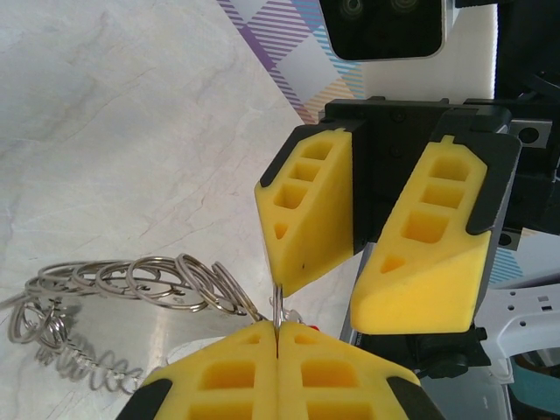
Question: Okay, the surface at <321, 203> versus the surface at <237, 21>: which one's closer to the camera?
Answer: The surface at <321, 203>

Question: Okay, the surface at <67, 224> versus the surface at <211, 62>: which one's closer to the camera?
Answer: The surface at <67, 224>

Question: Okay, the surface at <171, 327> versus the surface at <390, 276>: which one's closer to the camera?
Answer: The surface at <390, 276>

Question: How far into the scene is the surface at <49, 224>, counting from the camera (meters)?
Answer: ~0.242 meters

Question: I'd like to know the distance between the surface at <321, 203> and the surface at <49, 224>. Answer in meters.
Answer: ~0.217 meters

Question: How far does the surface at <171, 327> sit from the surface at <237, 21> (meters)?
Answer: ~0.561 meters

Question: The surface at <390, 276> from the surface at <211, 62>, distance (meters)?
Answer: ~0.454 meters

